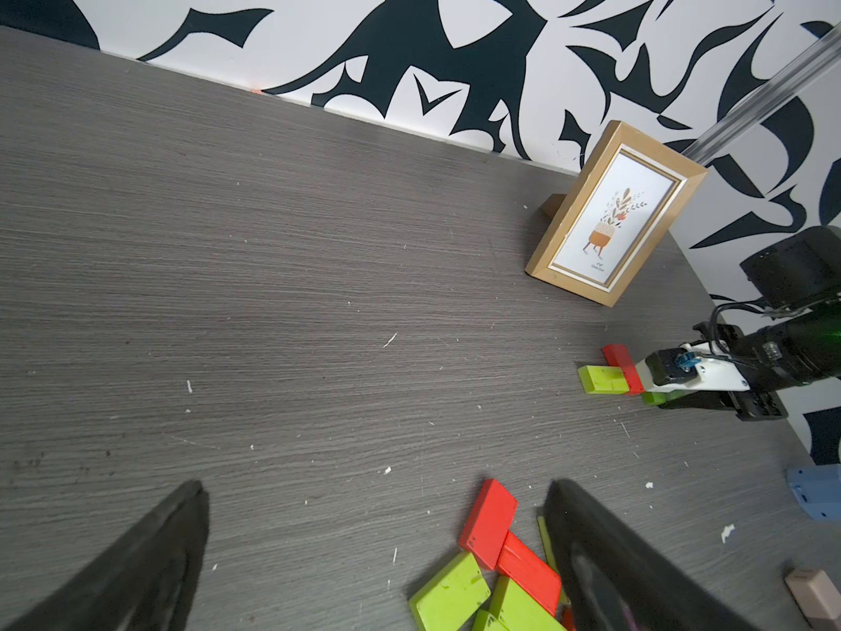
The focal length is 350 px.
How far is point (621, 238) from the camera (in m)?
0.477
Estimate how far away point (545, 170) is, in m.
0.660
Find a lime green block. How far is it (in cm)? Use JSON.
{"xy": [443, 603], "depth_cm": 26.0}
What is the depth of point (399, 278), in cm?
41.3
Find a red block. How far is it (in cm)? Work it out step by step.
Location: (482, 537)
Endpoints: (469, 516), (508, 531)
Size in the image = sqrt((508 - 469)^2 + (531 - 516)^2) = 42 px
True size ≈ 3.5 cm
Distance from the camera = focal length * true size / size in the image = 350 * 3.5 / 42 = 29.2 cm
